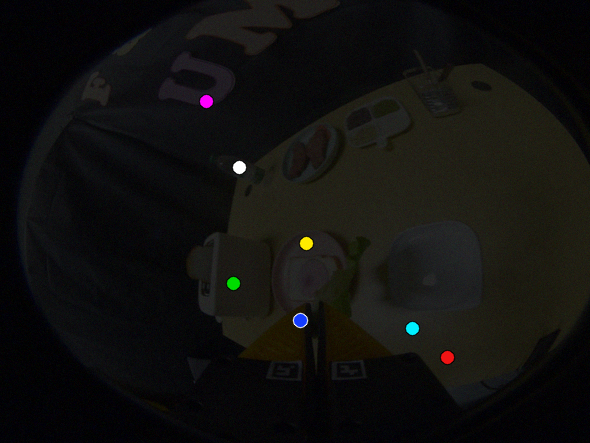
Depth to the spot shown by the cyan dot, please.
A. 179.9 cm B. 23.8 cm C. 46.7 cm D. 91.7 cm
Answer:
B
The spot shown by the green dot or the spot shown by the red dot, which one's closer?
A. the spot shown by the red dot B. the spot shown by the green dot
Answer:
A
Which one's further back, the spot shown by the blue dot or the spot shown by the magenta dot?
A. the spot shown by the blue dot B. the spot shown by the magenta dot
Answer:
B
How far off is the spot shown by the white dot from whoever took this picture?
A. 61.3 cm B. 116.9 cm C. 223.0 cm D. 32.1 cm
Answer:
A
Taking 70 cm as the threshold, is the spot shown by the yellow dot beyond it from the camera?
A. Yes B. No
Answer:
B
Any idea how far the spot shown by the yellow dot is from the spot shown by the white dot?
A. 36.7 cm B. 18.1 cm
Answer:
A
